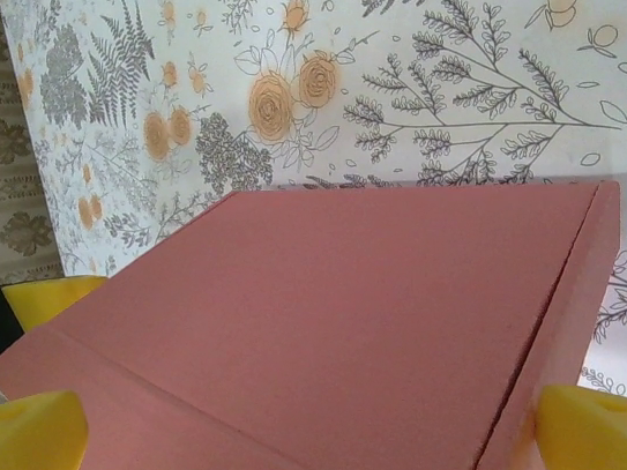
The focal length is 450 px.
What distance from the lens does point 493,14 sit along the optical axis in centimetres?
17.7

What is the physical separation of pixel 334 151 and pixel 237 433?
0.565ft

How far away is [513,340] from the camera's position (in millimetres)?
104

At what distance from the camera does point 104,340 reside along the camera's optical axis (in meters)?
0.164

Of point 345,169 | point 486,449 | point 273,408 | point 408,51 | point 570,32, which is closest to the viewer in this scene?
point 486,449

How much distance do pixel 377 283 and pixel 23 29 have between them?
2.036 ft

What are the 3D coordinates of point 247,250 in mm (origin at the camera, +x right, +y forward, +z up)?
(-28, 192, -6)

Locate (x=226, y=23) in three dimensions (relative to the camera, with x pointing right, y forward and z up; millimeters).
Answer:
(-55, 285, 135)

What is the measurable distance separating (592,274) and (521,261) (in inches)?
0.89

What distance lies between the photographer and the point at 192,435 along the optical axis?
10.8cm

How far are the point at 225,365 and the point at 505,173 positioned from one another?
135 mm

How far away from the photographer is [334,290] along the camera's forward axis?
143mm

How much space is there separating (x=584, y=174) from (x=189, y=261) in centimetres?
16.3

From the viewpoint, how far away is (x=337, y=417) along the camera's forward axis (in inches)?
3.91

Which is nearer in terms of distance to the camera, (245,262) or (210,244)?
(245,262)

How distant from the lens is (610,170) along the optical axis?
0.161 meters

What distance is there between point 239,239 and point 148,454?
111mm

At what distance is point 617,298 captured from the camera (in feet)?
0.551

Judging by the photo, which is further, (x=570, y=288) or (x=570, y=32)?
(x=570, y=32)

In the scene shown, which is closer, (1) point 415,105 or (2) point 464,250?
(2) point 464,250

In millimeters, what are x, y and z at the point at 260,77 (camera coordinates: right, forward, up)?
(-33, 275, 96)

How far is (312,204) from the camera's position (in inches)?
8.52

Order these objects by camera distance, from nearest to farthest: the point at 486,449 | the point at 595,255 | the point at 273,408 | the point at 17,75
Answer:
1. the point at 486,449
2. the point at 273,408
3. the point at 595,255
4. the point at 17,75
